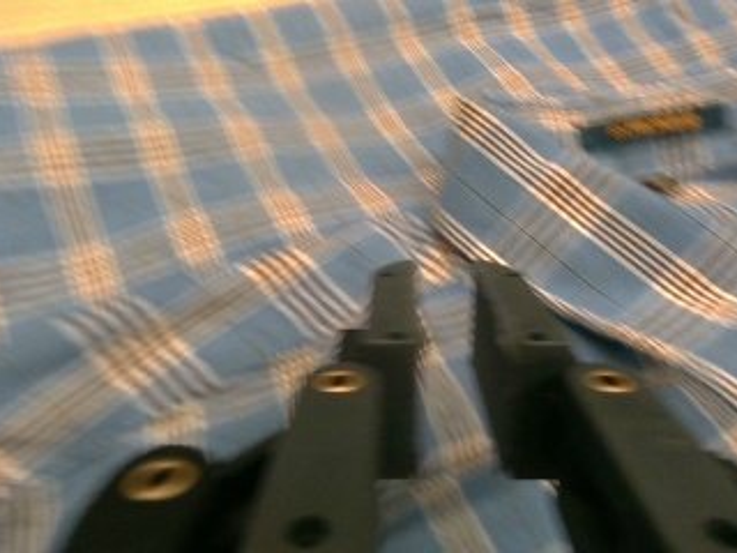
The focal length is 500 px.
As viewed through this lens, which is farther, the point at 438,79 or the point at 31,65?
the point at 438,79

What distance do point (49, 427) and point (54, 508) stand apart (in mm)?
22

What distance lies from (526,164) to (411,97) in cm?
8.0

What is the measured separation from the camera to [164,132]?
0.196 m

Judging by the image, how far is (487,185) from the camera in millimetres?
182

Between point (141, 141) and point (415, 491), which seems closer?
point (415, 491)

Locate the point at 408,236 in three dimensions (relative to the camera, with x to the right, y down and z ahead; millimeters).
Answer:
(15, -15, 185)

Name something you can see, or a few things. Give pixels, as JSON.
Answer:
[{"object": "dark neck label", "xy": [655, 120]}]

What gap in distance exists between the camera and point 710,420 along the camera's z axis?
0.141 meters

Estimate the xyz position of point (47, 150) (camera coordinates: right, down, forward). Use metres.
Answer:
(-0.112, -0.044, 0.180)

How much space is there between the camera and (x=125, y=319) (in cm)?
15.9

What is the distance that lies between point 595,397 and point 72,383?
13.9 centimetres

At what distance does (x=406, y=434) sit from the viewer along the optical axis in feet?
0.253

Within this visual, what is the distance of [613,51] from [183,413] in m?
0.271

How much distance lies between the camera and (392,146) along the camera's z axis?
21.8cm

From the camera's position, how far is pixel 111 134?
0.624 ft

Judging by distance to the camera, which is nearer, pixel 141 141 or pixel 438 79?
pixel 141 141

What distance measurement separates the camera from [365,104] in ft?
0.759
